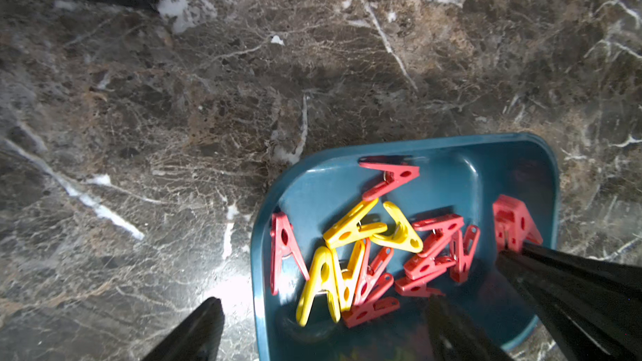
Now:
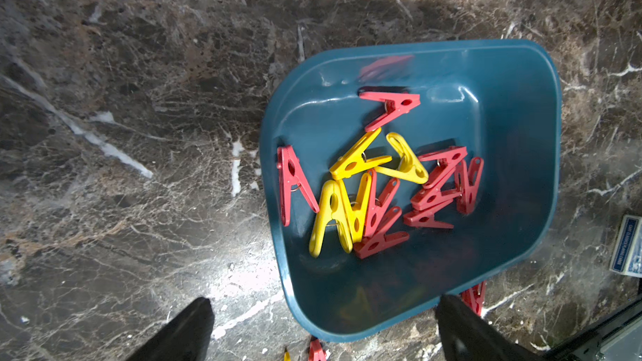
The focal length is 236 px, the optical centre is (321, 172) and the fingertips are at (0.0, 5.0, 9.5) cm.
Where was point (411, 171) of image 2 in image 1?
[405, 241]
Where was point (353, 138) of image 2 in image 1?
[349, 203]
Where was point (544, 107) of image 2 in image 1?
[542, 187]
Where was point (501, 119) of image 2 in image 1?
[500, 192]
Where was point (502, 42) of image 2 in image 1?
[503, 136]
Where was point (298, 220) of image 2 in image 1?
[286, 285]
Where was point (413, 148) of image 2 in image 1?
[409, 217]
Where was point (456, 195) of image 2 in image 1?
[450, 264]
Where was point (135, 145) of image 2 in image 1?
[130, 207]
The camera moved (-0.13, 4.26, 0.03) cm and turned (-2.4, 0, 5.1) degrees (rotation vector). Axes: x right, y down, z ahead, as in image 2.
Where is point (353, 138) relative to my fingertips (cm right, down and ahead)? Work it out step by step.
Same point in image 1: (349, 203)
Lens distortion: small
Corrected for the turn = (349, 203) rotated by (2.4, 0, -5.1) degrees = (351, 190)
Shift in y = 190 − 138 = 52 px
Pixels from centre = 190 − 172 = 18 px
Depth = (focal length × move down − pixels from centre × move ahead) ÷ shift = (236 × 4.26 − 18 × 0.03) ÷ 52 = (1005.36 − 0.54) ÷ 52 = 1004.82 ÷ 52 = 19.3 cm
Right of the camera = (x − centre x) × depth ÷ focal length = (353 − 321) × 19.3 ÷ 236 = 2.6 cm
Down from the camera = (y − centre y) × depth ÷ focal length = (138 − 172) × 19.3 ÷ 236 = -2.8 cm
From the fingertips = (right, down, depth) − fingertips = (2.6, -2.8, 19.3) − (0.0, 5.0, 9.5) = (2.6, -7.8, 9.8) cm
Between the fingers? no
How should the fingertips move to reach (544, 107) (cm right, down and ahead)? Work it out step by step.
Same point in image 1: (542, 187)
Lens distortion: small, but non-square pixels can throw off triangulation
Depth by eye ≈ 20.0 cm
Right of the camera ≈ 19.0 cm
Down from the camera ≈ -5.2 cm
From the fingertips = (right, down, depth) − fingertips = (19.0, -5.2, 20.0) − (0.0, 5.0, 9.5) = (19.0, -10.2, 10.5) cm
Between the fingers? no
